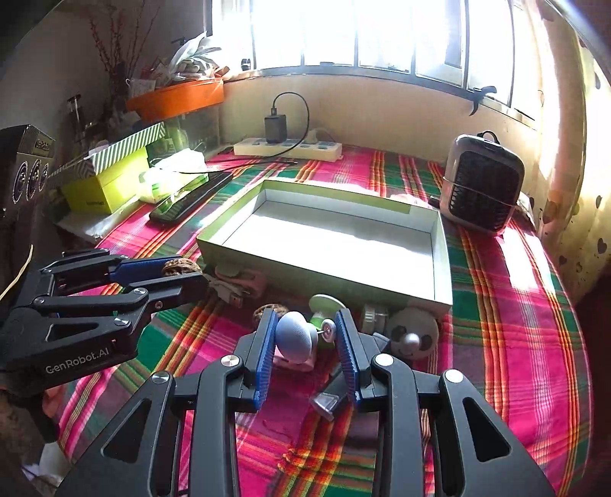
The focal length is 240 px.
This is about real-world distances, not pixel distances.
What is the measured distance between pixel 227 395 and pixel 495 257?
0.339m

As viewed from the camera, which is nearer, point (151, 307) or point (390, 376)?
point (390, 376)

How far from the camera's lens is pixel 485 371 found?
13.9 centimetres

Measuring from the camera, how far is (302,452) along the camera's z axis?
0.113 m

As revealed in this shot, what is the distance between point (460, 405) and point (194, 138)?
0.680 m

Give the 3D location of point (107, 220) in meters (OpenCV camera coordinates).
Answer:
(-0.386, -0.071, 0.338)

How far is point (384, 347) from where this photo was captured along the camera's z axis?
145 millimetres

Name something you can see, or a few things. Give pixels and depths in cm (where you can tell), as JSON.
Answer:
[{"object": "pale blue rounded knob", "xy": [296, 340], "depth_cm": 10.1}, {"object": "pink block", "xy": [302, 361]}]

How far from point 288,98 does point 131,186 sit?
0.441 m

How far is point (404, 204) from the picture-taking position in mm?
264

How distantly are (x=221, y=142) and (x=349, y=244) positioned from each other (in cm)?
59.4

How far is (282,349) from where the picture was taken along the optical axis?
0.341ft

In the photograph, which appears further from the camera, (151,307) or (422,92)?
(422,92)

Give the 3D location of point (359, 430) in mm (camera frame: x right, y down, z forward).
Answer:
(37, 116, 122)

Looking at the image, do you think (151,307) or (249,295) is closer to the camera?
(151,307)

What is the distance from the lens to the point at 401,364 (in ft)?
0.244

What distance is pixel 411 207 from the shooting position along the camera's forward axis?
26.2cm

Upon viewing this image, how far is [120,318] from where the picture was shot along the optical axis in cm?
7.7
